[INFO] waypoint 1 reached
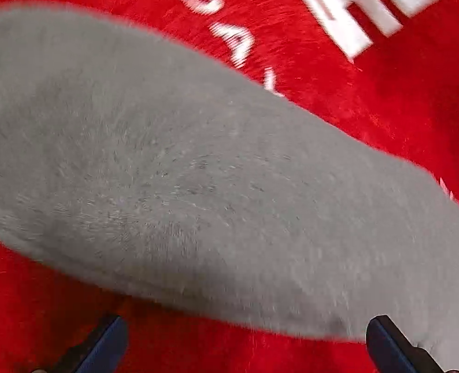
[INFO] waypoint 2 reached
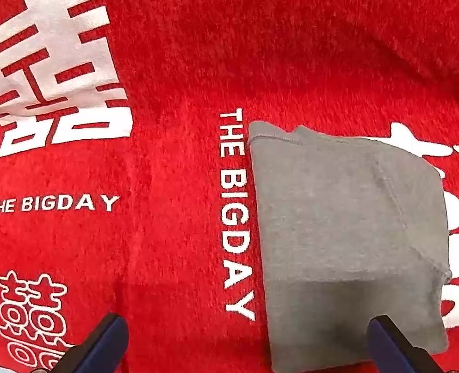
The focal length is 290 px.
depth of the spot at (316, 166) Somewhere near 12.9 inches.
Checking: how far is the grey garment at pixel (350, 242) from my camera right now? Its depth is about 10.9 inches.
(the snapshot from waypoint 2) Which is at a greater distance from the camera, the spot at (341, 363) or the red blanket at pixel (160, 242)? My answer is the red blanket at pixel (160, 242).
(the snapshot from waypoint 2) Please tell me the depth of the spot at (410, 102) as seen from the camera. Approximately 15.6 inches.
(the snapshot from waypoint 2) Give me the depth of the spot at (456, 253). It's 11.4 inches away.
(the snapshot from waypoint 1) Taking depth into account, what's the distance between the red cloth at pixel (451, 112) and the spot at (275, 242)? Estimated: 10.1 inches.
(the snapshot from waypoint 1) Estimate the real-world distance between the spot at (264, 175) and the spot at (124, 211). The distance is about 2.6 inches.
